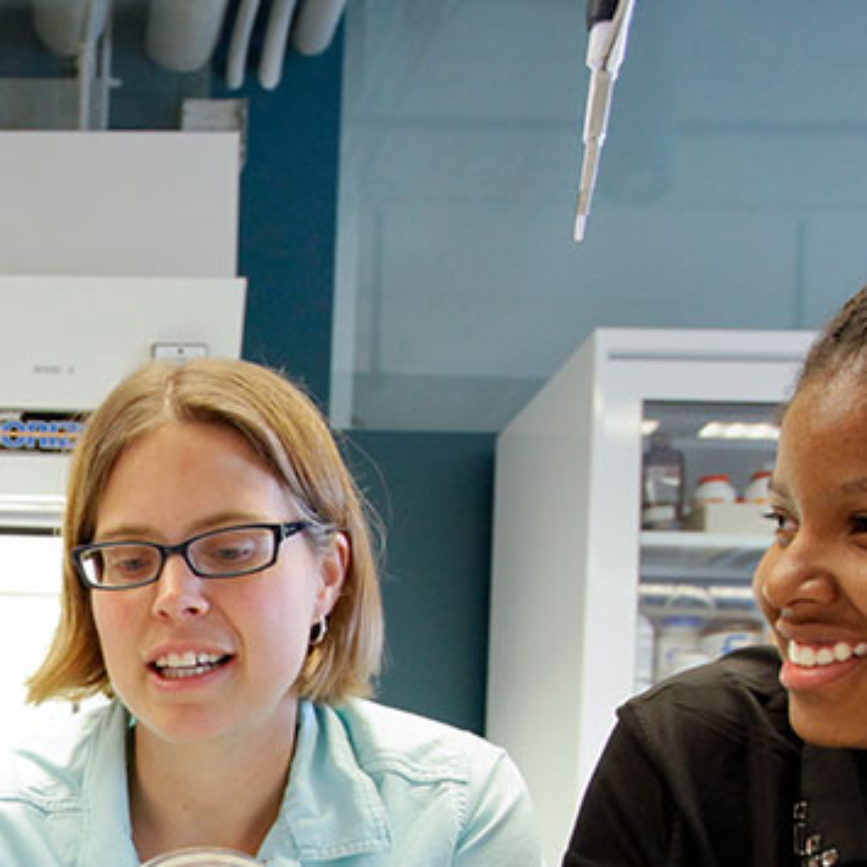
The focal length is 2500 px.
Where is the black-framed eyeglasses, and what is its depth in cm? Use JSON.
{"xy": [194, 550], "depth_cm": 134.7}
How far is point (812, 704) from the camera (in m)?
1.098
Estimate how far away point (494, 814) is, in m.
1.417
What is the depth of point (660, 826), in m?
1.206
